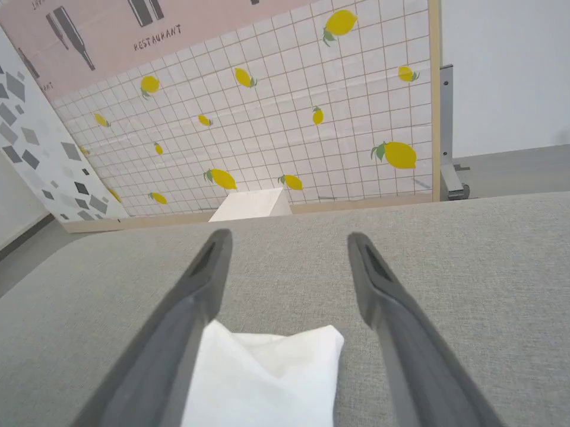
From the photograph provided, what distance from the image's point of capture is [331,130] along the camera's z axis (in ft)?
2.76

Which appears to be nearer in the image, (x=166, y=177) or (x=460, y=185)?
(x=460, y=185)

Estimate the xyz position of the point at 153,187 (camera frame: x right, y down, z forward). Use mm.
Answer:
(-540, -108, 1187)

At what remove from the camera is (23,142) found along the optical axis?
1.23m

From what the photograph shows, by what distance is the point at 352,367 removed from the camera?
223mm

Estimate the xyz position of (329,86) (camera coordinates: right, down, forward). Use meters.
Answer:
(0.117, -0.334, 0.772)

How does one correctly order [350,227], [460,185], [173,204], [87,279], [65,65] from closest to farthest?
[350,227]
[87,279]
[460,185]
[65,65]
[173,204]

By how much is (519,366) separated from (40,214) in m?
2.37

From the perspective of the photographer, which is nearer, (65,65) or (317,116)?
(317,116)

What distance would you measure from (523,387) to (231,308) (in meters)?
0.24

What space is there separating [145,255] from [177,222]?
2.834 feet

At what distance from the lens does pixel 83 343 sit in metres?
0.33

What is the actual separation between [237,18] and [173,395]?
0.86m

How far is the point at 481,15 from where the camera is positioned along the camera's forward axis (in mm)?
739

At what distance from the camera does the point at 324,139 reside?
0.86 meters

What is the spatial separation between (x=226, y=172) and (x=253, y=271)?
744 mm

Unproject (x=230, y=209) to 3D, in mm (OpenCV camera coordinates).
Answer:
(-187, -14, 997)

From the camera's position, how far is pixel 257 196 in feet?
3.31

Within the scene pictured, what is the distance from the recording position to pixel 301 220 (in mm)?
419

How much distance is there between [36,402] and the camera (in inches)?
10.82

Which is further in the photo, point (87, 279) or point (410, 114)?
point (410, 114)

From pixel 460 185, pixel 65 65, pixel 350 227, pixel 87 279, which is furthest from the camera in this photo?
pixel 65 65

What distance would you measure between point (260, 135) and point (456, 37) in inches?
23.60
